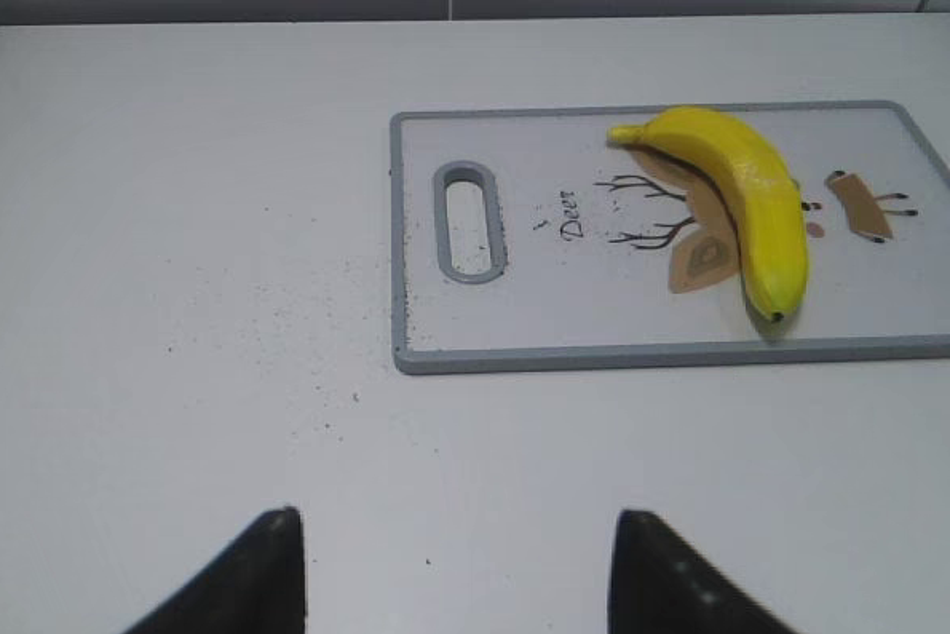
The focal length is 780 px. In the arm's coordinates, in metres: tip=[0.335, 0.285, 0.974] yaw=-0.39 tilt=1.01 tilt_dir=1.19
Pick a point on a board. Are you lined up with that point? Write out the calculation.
Board: at (567, 320)
Spot straight below the gripper: below the image
Offset right in the image: about 0.064 m
Offset up in the image: about 0.237 m
Image right, in the arm's axes = (cos(yaw), sin(yaw)) = (cos(-0.39), sin(-0.39)) = (0.925, -0.380)
Image up, in the arm's axes = (-sin(yaw), cos(yaw)) = (0.380, 0.925)
Move = offset right * image right + offset up * image up = 0.064 * (0.925, -0.380) + 0.237 * (0.380, 0.925) = (0.149, 0.195) m
Goal = tip + move = (0.335, 0.285) + (0.149, 0.195) = (0.484, 0.480) m
Length of the move = sqrt(0.149^2 + 0.195^2) = 0.245 m
Lined up (within 0.02 m)? 0.245 >= 0.02, so no
